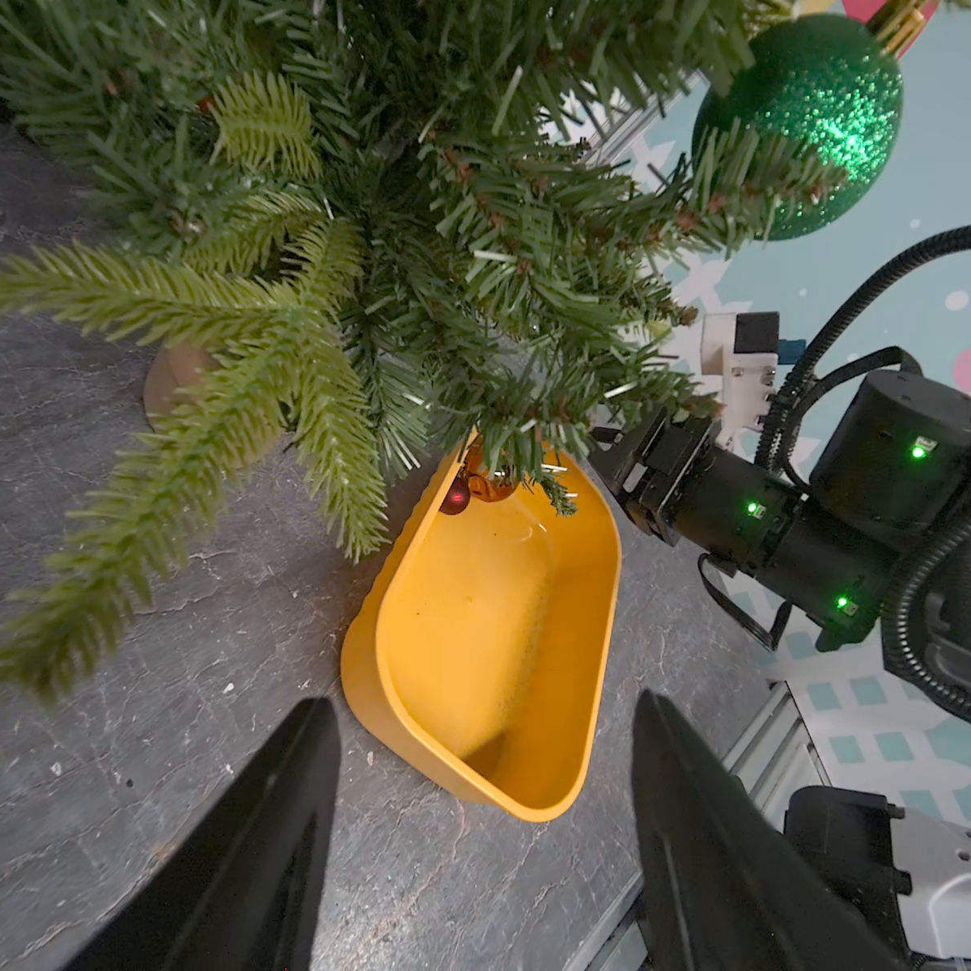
Operator: how far left right up down to get on the tree at (401, 260)
Measure in inches.
Robot: 0.9 inches left; 2.6 inches up
Operator: In the eye-in-hand camera, how far vertically is the glittery green ball at (817, 92) from the gripper's approach line in inches?
Robot: 4.2 inches up
Operator: From the tips of the fingers, how far forward along the approach axis is the tree at (401, 260) in inches?
Robot: 4.7 inches
Operator: How far is the glittery green ball at (817, 92) laterally from where the fingertips are in inches?
Robot: 3.6 inches right
